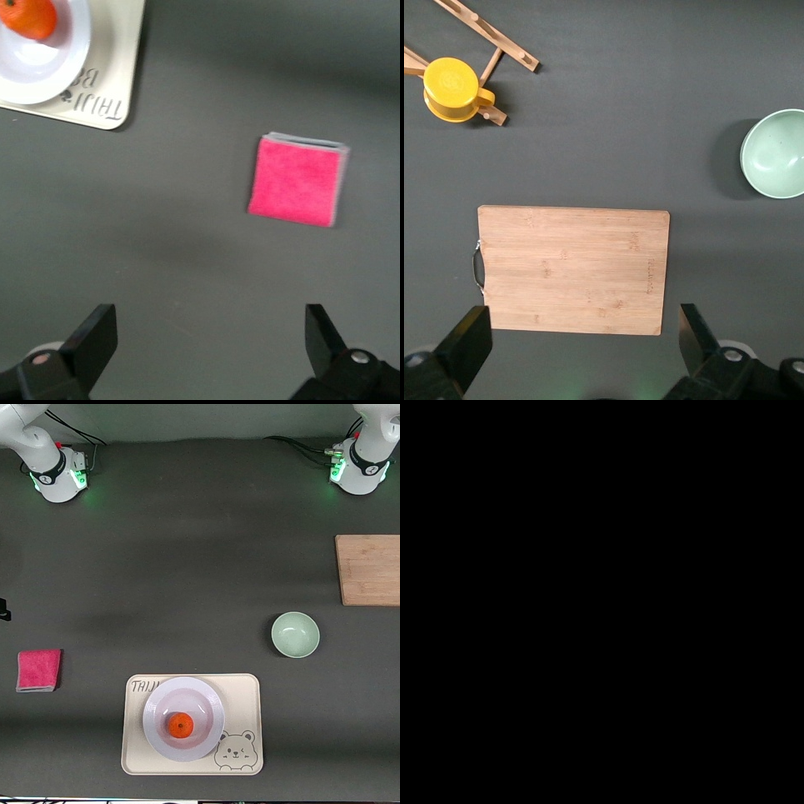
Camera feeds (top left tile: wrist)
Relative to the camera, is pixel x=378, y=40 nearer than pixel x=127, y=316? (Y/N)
Y

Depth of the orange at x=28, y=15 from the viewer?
18.2 in

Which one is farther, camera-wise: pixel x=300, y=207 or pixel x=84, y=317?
Pixel x=84, y=317

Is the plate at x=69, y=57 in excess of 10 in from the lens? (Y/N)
Y

